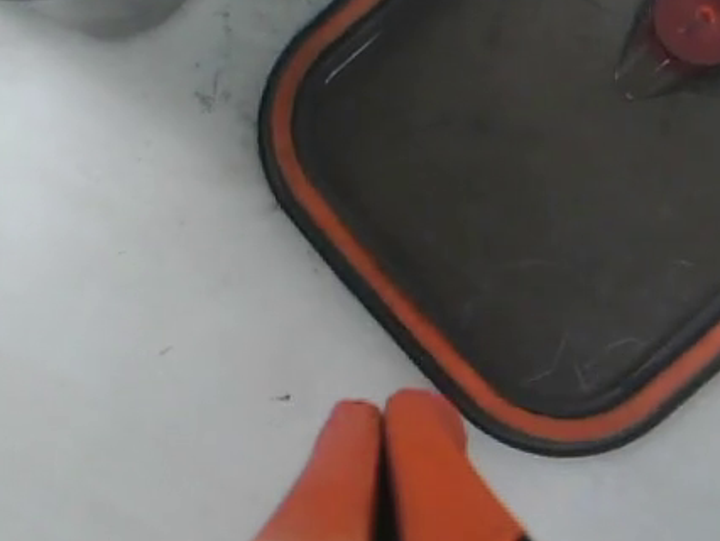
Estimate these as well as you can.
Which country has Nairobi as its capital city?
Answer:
Nairobi is the capital of Kenya.
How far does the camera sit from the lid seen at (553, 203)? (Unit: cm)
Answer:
25.1
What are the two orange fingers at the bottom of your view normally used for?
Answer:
They are normally used for gripping and picking up objects.
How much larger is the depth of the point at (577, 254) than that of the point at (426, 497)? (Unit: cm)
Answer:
16.1
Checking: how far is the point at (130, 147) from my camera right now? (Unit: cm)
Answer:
26.0
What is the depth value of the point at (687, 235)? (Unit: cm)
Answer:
24.8
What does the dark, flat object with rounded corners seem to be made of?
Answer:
It seems to be made of plastic, possibly with a rubbery band near its edge.
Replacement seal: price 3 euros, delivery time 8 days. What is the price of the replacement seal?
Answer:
3 euros
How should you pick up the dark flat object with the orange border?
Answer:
Grip it gently by its rim.
